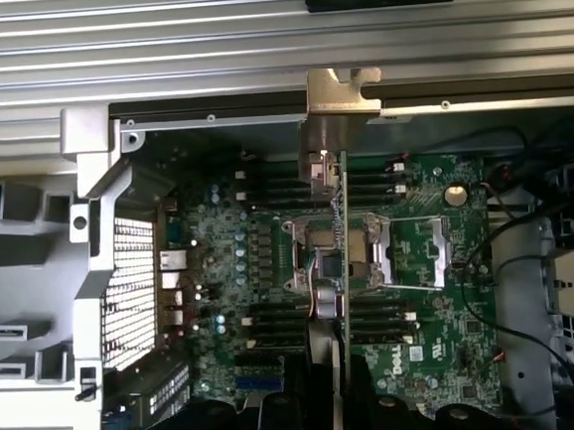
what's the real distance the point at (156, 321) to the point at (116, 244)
approximately 3.8 in

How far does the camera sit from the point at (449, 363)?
approximately 14.0 in

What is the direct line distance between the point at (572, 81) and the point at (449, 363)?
approximately 9.9 in

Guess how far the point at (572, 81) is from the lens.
approximately 8.8 in

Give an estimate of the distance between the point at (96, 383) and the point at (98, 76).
approximately 13.0 in

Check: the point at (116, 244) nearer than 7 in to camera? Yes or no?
no

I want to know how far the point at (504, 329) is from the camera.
approximately 13.3 in

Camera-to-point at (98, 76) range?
approximately 16.6 in

